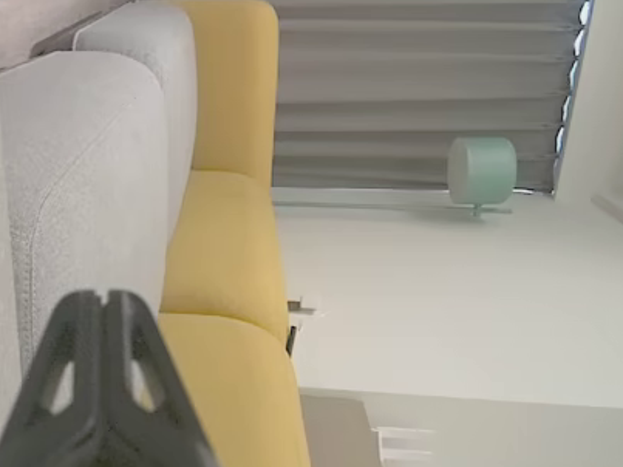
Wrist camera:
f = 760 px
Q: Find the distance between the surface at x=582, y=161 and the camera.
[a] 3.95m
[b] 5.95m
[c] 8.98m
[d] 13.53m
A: a
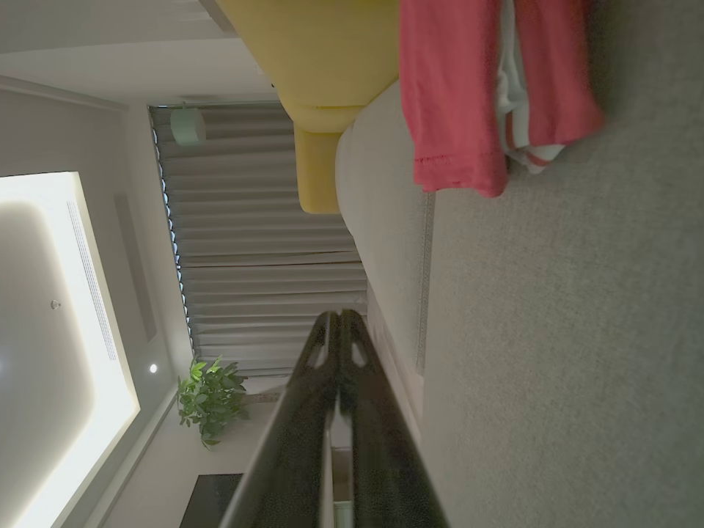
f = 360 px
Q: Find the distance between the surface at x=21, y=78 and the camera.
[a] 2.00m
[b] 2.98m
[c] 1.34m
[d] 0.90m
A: a
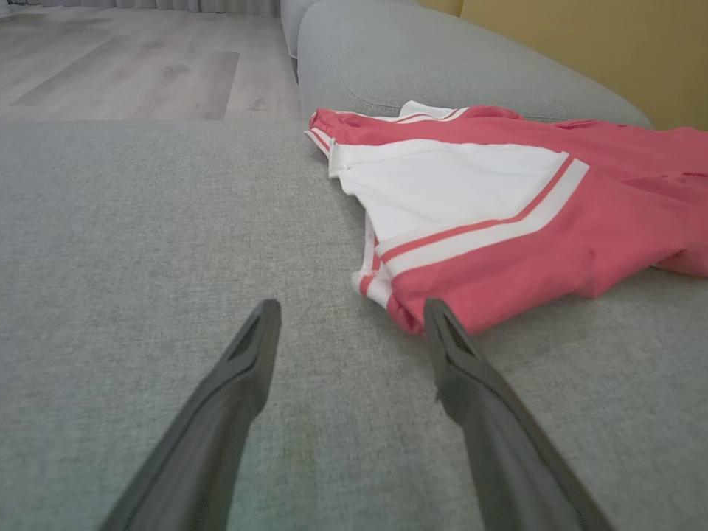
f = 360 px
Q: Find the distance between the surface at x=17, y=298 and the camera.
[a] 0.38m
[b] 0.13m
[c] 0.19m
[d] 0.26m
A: b
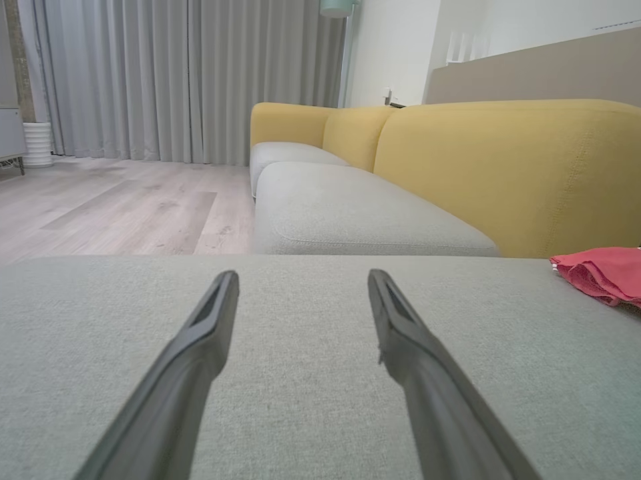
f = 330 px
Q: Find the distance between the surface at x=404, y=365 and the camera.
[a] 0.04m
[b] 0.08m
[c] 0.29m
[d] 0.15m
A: b
